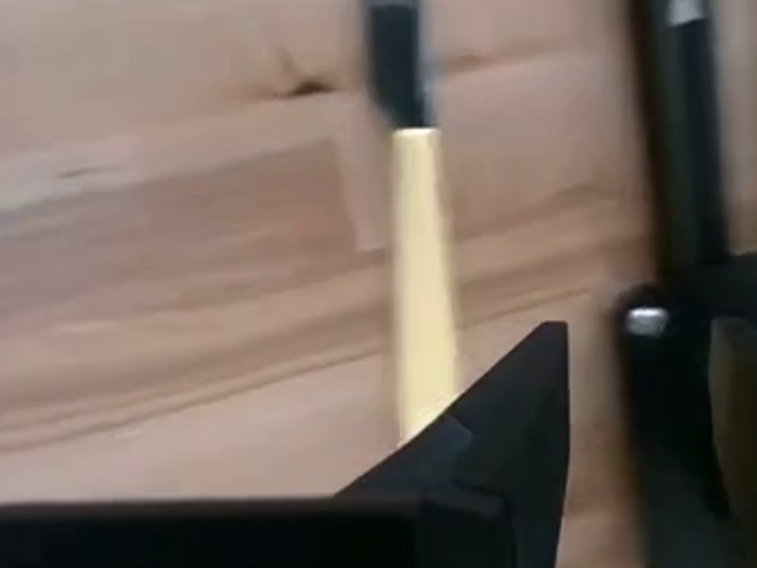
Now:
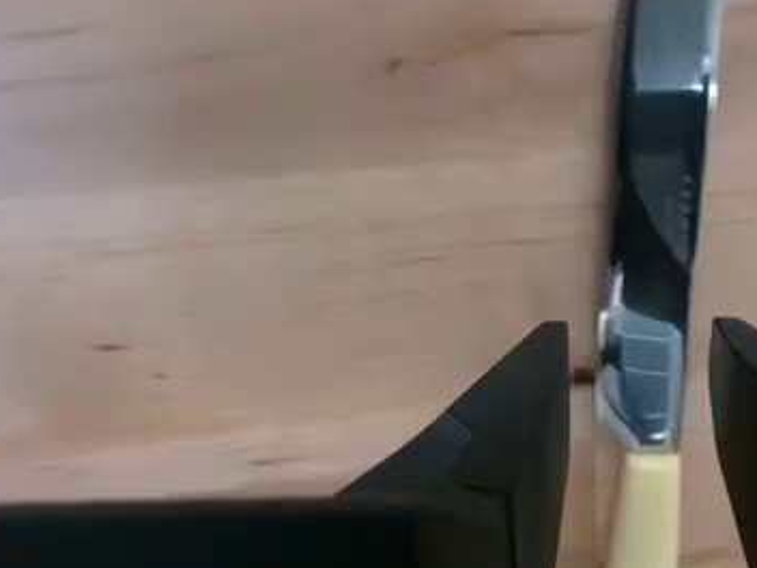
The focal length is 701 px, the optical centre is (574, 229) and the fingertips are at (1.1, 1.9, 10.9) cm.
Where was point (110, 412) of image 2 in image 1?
out of view
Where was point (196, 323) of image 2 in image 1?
[7, 52]
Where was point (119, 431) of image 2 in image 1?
out of view
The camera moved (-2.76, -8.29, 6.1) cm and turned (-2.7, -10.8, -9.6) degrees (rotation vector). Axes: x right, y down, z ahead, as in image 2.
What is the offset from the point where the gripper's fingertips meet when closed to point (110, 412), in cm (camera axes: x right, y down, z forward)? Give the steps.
Match in image 1: out of view, so can't triangulate
Estimated depth ≈ 12.0 cm
Right of the camera ≈ -8.1 cm
Down from the camera ≈ 3.2 cm
From the fingertips = (right, down, depth) − fingertips = (-8.1, 3.2, 12.0) − (1.1, 1.9, 10.9) = (-9.2, 1.3, 1.1) cm
Is that point where the fingertips would close? no
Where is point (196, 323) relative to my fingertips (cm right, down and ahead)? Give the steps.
Match in image 1: (7, 52)
Lens distortion: small
With the camera's turn undone = (7, 52) rotated by (2.7, 10.8, 9.6) degrees = (226, -34)
Parallax in y = -34 − 323 = -357 px
Pixels from centre = -34 − 229 = -263 px
Depth = (focal length × move down − pixels from centre × move ahead) ÷ parallax = (701 × (-8.29) − (-263) × 6.1) ÷ (-357) = (-5811.29 − (-1604.3)) ÷ (-357) = -4206.99 ÷ (-357) = 11.8 cm
Right of the camera = (x − centre x) × depth ÷ focal length = (196 − 574) × 11.8 ÷ 701 = -6.4 cm
Down from the camera = (y − centre y) × depth ÷ focal length = (323 − 229) × 11.8 ÷ 701 = 1.6 cm
From the fingertips = (right, down, depth) − fingertips = (-6.4, 1.6, 11.8) − (1.1, 1.9, 10.9) = (-7.5, -0.3, 0.9) cm
Is that point where the fingertips would close? no
